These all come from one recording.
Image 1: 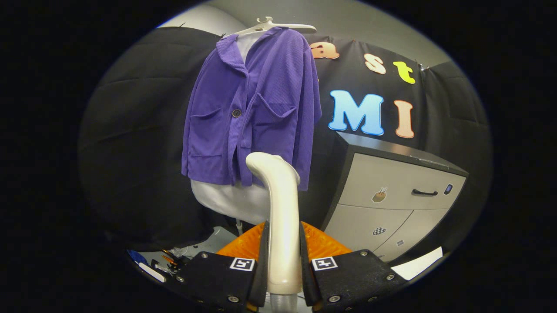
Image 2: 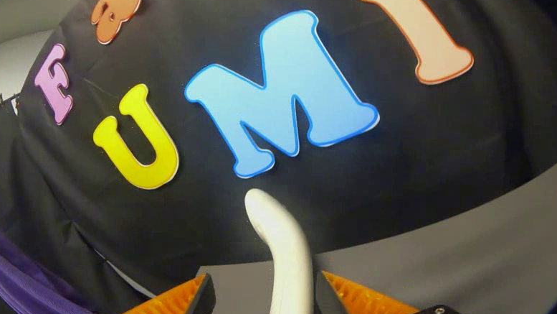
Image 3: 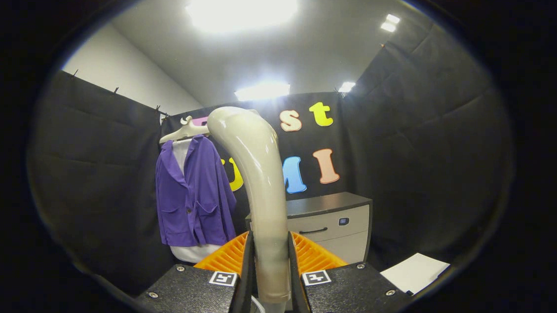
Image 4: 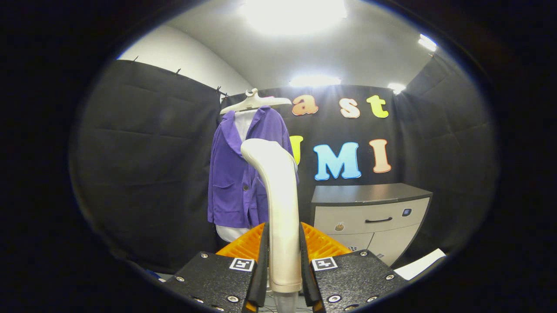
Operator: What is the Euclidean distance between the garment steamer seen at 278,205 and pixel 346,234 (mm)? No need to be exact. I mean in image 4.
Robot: 475 millimetres
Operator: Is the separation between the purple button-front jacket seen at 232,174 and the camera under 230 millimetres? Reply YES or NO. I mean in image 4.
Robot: NO
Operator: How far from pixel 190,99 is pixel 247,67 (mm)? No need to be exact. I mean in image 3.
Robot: 1427 millimetres
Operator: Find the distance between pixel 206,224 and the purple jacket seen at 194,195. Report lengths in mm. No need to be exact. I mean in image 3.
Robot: 152 millimetres
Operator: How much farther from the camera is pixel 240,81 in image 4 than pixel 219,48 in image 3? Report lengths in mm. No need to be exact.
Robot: 665 millimetres
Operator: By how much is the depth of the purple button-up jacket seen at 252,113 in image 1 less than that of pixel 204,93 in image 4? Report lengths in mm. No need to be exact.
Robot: 816 millimetres
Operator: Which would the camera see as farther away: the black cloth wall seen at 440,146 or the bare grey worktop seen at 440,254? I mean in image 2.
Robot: the black cloth wall
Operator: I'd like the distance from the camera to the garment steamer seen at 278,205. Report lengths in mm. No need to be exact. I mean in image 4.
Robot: 130 millimetres
